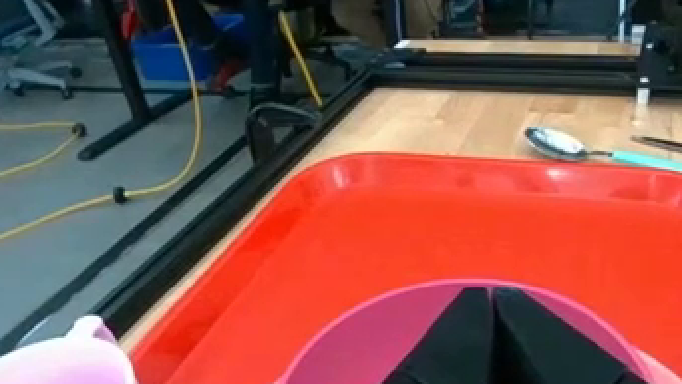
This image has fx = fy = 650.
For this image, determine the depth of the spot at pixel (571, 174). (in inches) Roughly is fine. 20 in
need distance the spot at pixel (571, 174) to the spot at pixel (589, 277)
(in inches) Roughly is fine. 5 in
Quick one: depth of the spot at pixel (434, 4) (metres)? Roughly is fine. 2.29 m
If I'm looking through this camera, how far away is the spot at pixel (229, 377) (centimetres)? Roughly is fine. 39 cm
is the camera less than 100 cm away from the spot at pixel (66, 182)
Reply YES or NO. NO
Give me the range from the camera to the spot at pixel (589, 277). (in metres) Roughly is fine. 0.42 m
